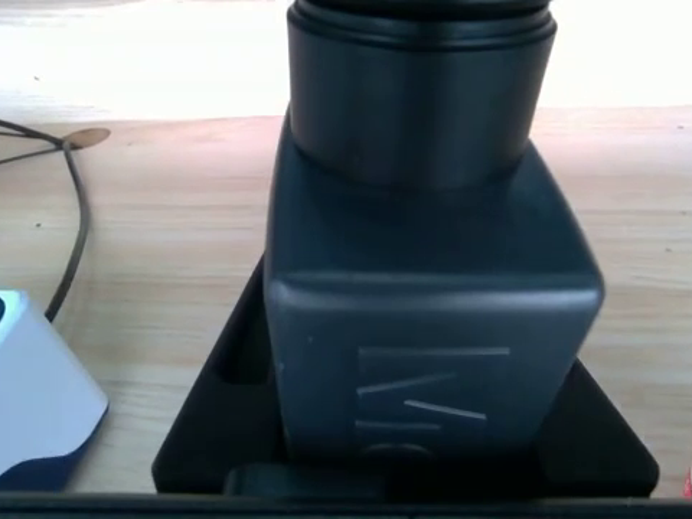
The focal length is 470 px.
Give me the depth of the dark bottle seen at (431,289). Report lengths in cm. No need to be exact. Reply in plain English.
Maybe 5 cm.

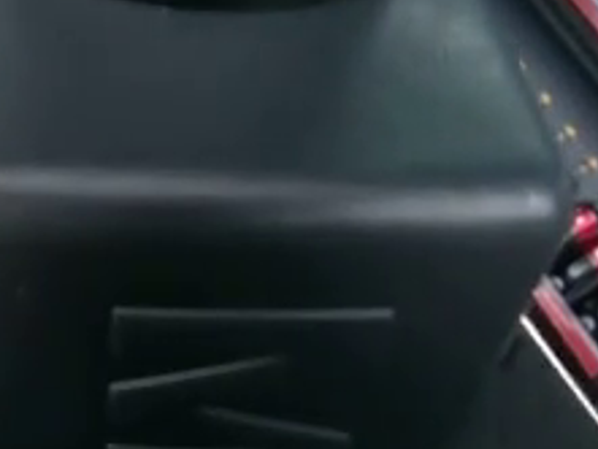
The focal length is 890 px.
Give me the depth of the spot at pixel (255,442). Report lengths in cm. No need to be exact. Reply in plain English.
Maybe 7 cm.

